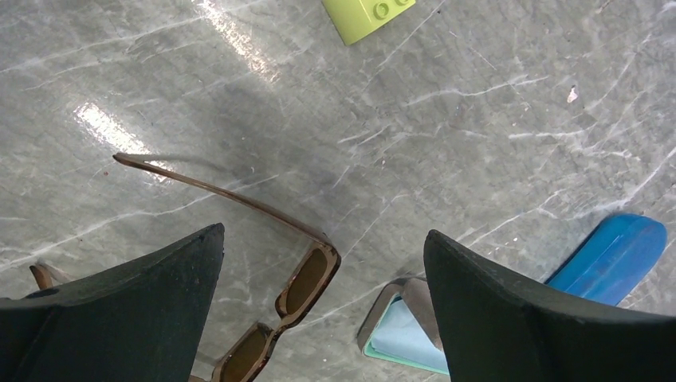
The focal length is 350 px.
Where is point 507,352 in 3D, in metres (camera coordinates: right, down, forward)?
(0.038, 0.036, 0.077)

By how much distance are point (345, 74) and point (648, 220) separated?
32.6 cm

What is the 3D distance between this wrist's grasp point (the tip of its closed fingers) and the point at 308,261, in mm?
114

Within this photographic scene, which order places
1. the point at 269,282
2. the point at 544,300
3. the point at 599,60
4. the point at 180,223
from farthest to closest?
1. the point at 599,60
2. the point at 269,282
3. the point at 180,223
4. the point at 544,300

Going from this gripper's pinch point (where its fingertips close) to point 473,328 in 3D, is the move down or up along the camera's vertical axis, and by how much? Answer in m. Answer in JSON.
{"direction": "down", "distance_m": 0.021}

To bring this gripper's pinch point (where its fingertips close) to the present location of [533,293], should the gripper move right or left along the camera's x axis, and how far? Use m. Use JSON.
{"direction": "right", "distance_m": 0.053}

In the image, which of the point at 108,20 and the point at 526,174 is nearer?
the point at 108,20

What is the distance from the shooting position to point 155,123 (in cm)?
21.1

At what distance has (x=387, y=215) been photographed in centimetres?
27.7

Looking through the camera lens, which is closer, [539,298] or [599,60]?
[539,298]

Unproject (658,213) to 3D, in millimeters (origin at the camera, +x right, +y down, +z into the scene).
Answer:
(356, 23, 376)

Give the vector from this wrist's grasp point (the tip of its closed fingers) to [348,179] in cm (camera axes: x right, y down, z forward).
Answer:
(1.5, -2.8, 10.9)

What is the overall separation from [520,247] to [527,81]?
155 millimetres

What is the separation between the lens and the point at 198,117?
216 mm

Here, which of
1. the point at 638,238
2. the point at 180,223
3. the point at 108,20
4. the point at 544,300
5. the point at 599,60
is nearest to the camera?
the point at 544,300

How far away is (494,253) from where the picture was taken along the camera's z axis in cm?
32.3

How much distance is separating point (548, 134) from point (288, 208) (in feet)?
0.767

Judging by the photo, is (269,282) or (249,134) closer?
(249,134)

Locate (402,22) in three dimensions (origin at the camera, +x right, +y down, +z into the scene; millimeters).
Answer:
(45, -117, 235)

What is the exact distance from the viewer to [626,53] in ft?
0.978

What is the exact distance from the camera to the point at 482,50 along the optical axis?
0.258 m

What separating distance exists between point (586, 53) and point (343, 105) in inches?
8.57

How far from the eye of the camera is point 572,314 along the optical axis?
6.2cm

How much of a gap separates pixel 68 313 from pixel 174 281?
4.1 centimetres

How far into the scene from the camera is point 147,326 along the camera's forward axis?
9.0cm

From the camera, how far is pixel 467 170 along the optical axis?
0.940 feet

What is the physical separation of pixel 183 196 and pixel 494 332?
20.4 cm
